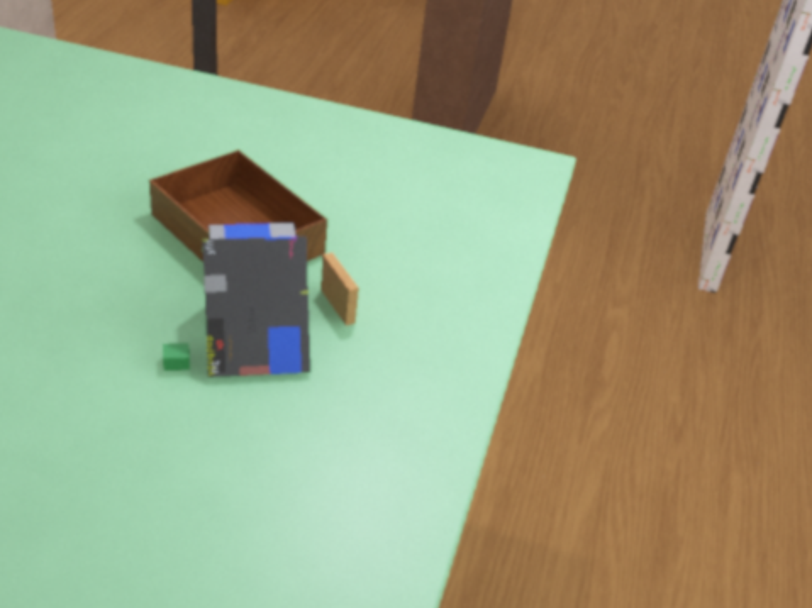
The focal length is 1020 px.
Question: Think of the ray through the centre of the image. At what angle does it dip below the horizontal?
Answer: 39°

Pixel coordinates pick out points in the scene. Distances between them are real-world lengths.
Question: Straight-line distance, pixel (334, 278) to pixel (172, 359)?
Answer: 17.3 cm

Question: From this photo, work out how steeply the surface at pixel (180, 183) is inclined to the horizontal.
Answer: 90°

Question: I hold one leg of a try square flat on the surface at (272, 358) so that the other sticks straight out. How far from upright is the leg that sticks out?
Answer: 52°

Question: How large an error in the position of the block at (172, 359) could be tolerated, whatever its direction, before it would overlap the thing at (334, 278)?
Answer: 14.9 cm

